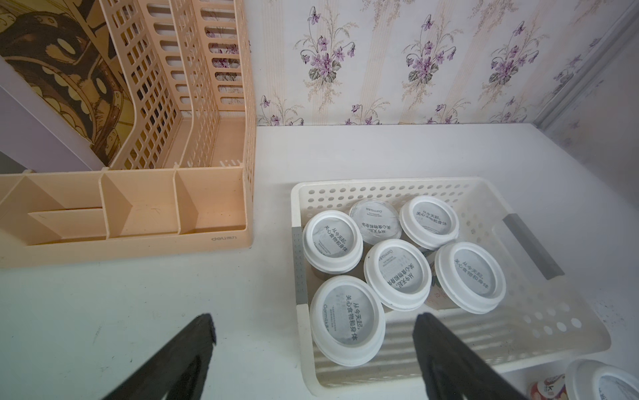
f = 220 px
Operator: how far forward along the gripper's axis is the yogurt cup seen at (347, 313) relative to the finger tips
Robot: Counting only the direction the gripper points, the yogurt cup seen at (347, 313) is ahead of the jaw tips by 83mm.
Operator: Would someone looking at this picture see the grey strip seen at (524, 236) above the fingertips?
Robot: Yes.
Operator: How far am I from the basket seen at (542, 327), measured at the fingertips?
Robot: Distance from the claw tips to the basket seen at (542, 327) is estimated at 323mm.
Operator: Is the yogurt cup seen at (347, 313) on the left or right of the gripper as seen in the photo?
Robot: To bring the tool in line with the yogurt cup seen at (347, 313), nudge it right.
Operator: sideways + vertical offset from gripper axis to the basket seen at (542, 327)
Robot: In the gripper frame, pointing the fingers straight at the basket seen at (542, 327) calls for a shift of 263mm to the right and 155mm down.
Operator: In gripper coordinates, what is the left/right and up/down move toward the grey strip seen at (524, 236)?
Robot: The sideways and vertical offset from the gripper's axis to the grey strip seen at (524, 236) is 261mm to the right and 79mm down.
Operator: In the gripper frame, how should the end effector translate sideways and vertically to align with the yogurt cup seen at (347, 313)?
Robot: Aligning the claw with the yogurt cup seen at (347, 313) in the gripper's own frame takes 31mm to the right and 103mm down.
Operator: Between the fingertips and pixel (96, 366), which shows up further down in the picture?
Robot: In the picture, pixel (96, 366) appears further down.
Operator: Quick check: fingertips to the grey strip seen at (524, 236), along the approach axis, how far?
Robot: The gripper's remaining advance to be level with the grey strip seen at (524, 236) is 165mm.
